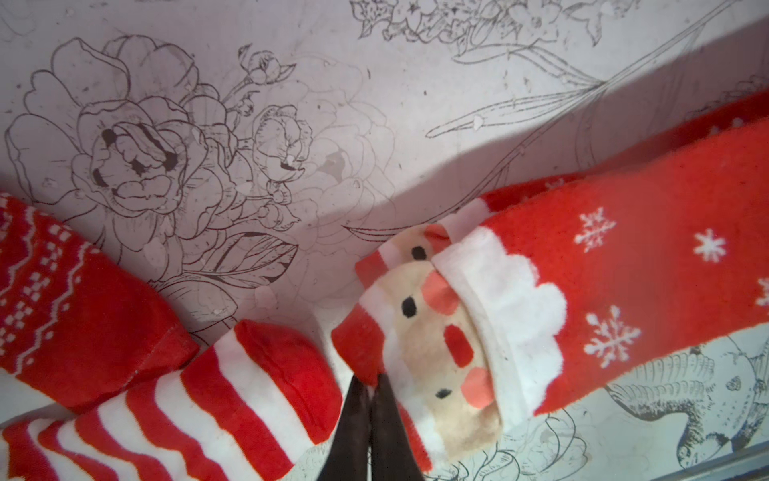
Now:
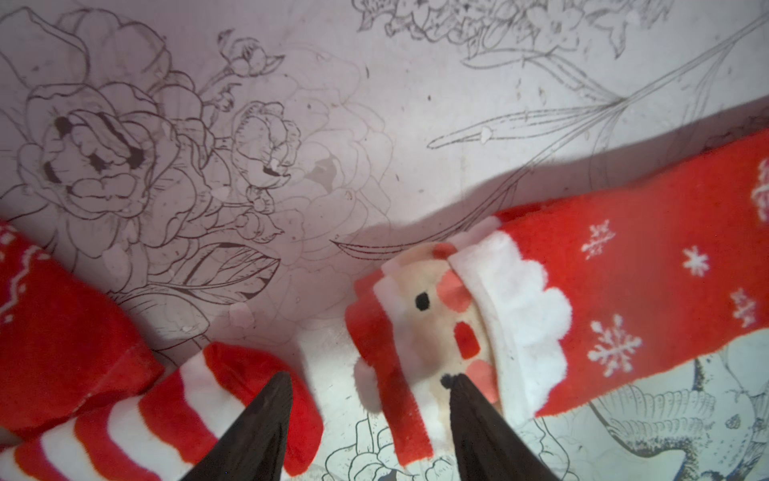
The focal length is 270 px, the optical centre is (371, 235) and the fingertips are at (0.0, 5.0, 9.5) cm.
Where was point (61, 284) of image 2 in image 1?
[109, 275]
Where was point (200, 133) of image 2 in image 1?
[224, 136]
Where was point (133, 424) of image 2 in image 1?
[176, 394]
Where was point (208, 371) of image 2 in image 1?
[239, 346]
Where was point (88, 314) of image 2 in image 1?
[133, 301]
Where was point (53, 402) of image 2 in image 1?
[106, 378]
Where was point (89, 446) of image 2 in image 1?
[139, 415]
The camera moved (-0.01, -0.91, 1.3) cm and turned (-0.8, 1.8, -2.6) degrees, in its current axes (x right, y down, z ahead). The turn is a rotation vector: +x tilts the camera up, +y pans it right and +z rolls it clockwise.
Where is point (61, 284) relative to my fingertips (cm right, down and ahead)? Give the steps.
Same point in image 1: (109, 275)
Lens distortion: small
With the camera's turn undone = (109, 275) rotated by (0.8, -1.8, 2.6) degrees = (91, 260)
Parallax in x = 91 − 61 = 30 px
Pixels from centre = 91 − 371 = -280 px
Depth = (focal length × move right − pixels from centre × move ahead) / parallax = (270 × (-0.01) − (-280) × 1.3) / 30 = (-2.7 − (-364)) / 30 = 361.3 / 30 = 12.0 cm
Right of the camera = (x − centre x) × depth / focal length = (61 − 371) × 12.0 / 270 = -13.8 cm
Down from the camera = (y − centre y) × depth / focal length = (284 − 235) × 12.0 / 270 = 2.2 cm
Offset = (right, down, depth) − fingertips = (-13.8, 2.2, 12.0) − (0.0, 5.0, 9.5) = (-13.8, -2.8, 2.5) cm
Is that point where the fingertips would close? no
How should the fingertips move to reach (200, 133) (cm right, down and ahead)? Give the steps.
Same point in image 1: (224, 136)
Lens distortion: small
With the camera's turn undone = (224, 136) rotated by (0.8, -1.8, 2.6) degrees = (217, 123)
Parallax in x = 217 − 200 = 17 px
Pixels from centre = 217 − 371 = -154 px
Depth = (focal length × move right − pixels from centre × move ahead) / parallax = (270 × (-0.01) − (-154) × 1.3) / 17 = (-2.7 − (-200.2)) / 17 = 197.5 / 17 = 11.6 cm
Right of the camera ≈ -7.4 cm
Down from the camera ≈ -4.1 cm
Offset = (right, down, depth) − fingertips = (-7.4, -4.1, 11.6) − (0.0, 5.0, 9.5) = (-7.4, -9.1, 2.1) cm
Is that point where the fingertips would close? no
